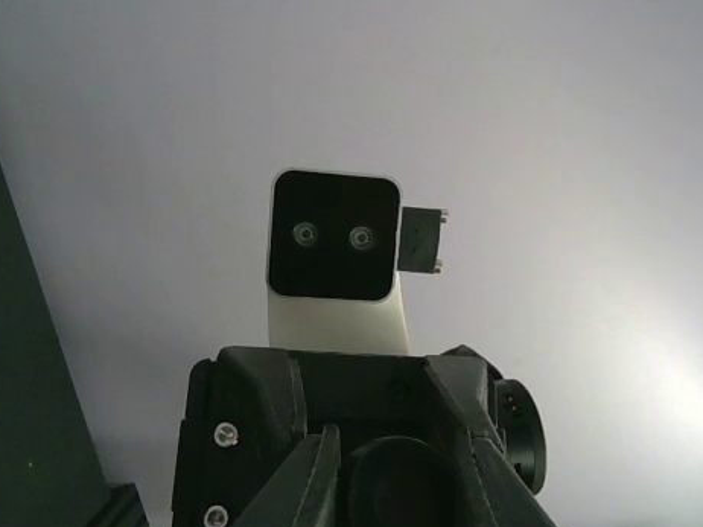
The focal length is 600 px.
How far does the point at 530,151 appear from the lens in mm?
717

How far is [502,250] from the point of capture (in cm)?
72.7

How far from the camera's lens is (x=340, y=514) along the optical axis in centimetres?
8.7

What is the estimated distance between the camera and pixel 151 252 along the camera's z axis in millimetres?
725

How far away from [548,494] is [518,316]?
236 millimetres

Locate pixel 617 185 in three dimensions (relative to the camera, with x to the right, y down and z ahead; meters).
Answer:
(0.332, -0.098, 0.722)

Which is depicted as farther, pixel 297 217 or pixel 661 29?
pixel 661 29

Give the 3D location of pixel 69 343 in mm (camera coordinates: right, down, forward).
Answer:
(-335, 95, 732)

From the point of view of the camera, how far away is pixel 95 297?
72.8 centimetres

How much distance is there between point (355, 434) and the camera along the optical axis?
18.4 cm

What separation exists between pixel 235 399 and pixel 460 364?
0.211 feet

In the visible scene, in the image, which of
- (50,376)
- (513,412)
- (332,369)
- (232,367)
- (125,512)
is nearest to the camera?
(232,367)

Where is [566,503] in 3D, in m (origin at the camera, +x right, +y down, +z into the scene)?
(0.281, 0.312, 0.756)

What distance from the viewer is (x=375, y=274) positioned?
0.659ft

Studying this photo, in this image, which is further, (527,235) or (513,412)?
(527,235)

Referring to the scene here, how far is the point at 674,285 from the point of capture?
735mm

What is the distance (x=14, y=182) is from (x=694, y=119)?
0.828 meters

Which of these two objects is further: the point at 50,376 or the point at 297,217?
the point at 50,376

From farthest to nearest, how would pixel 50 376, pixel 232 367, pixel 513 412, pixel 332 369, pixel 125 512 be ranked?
pixel 125 512
pixel 50 376
pixel 513 412
pixel 332 369
pixel 232 367

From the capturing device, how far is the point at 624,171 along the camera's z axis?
72.0 centimetres

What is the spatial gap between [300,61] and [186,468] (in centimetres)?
61.1

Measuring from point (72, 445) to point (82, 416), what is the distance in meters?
0.042

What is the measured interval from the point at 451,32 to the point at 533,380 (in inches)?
17.28
